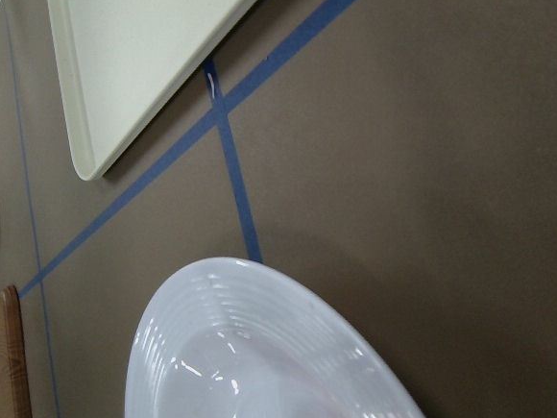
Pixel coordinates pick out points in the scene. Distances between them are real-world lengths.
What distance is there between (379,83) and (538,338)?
0.329 feet

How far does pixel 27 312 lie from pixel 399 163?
1.913ft

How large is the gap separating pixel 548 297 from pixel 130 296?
0.291 metres

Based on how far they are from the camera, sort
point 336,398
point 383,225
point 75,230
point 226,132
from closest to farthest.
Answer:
point 336,398
point 383,225
point 226,132
point 75,230

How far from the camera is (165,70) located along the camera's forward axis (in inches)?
11.08

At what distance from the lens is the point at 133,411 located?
9.89 inches

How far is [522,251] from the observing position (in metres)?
0.130

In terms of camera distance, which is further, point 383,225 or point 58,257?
point 58,257

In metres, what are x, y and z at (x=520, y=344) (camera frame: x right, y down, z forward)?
(0.073, 0.041, 0.131)

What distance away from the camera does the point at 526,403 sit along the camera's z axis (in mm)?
130

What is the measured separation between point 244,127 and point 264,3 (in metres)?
0.059

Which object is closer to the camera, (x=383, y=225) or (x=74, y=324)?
(x=383, y=225)

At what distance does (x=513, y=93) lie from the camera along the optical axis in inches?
5.11

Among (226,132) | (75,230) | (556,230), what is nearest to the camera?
(556,230)

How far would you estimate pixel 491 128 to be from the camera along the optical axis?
0.135 metres

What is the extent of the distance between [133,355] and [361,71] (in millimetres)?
192

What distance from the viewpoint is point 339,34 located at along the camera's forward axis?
17.9 centimetres

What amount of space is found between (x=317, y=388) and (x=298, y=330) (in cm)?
3.5

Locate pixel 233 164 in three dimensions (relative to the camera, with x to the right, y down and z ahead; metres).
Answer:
(-0.024, -0.023, 0.235)

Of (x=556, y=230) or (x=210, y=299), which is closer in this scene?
(x=556, y=230)

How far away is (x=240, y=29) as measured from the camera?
0.226 m

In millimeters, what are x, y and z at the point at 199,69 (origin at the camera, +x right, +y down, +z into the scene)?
(-45, -80, 256)

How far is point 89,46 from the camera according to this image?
37.6 cm
